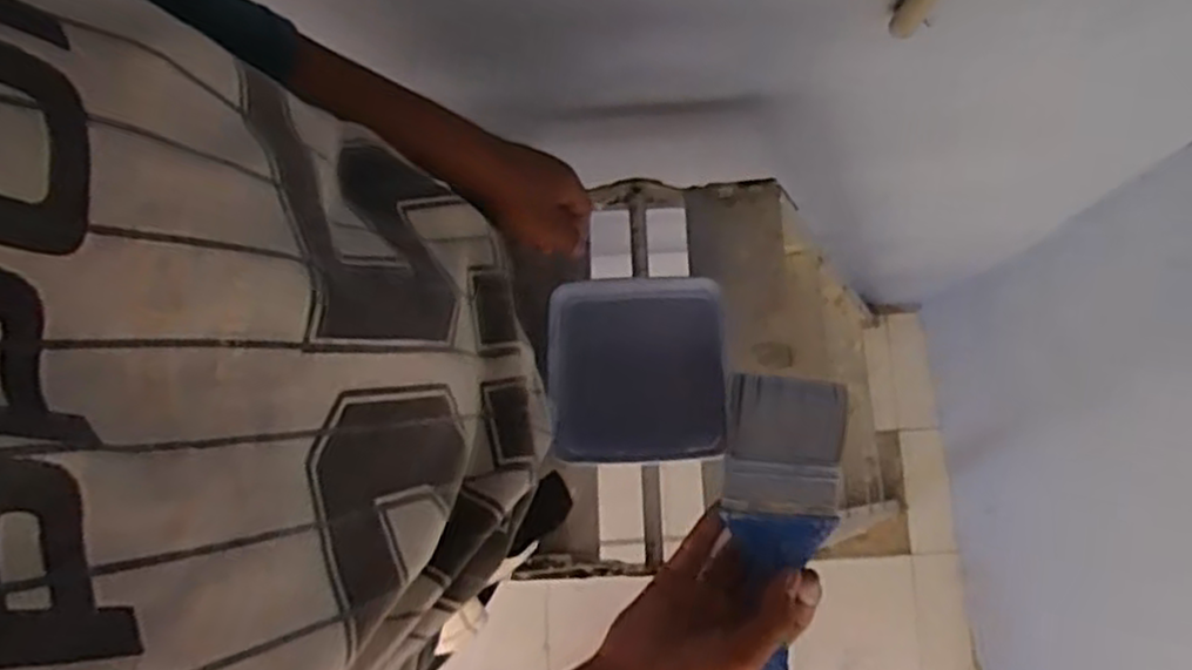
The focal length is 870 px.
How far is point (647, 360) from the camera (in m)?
0.739
